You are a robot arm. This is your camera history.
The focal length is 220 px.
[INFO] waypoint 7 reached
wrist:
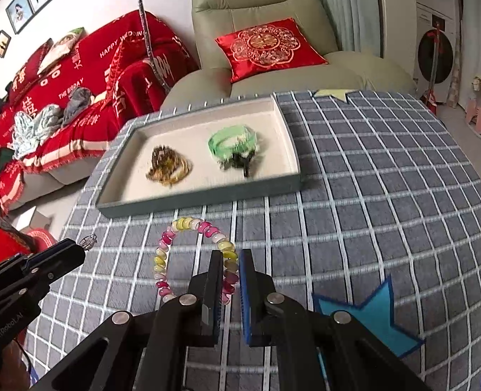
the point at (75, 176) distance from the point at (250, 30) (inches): 52.4
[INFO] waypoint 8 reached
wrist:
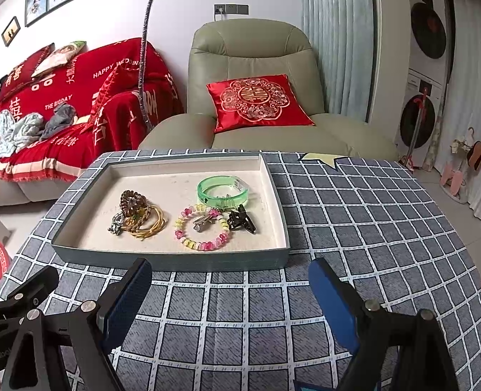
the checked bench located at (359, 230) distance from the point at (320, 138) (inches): 21.5
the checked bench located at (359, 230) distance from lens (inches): 10.6
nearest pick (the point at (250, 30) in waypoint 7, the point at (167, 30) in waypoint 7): point at (250, 30) in waypoint 7
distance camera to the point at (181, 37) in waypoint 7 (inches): 49.7
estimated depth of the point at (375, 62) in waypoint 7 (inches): 25.4
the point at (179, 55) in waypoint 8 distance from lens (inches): 53.4
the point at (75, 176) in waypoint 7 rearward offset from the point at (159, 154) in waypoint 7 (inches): 30.8
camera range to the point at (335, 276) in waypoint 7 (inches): 7.4
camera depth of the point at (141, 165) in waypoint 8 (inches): 14.4
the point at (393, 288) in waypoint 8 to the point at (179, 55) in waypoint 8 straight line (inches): 69.2
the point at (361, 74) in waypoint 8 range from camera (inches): 34.6
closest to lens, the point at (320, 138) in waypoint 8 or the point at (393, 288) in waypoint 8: point at (393, 288) in waypoint 8
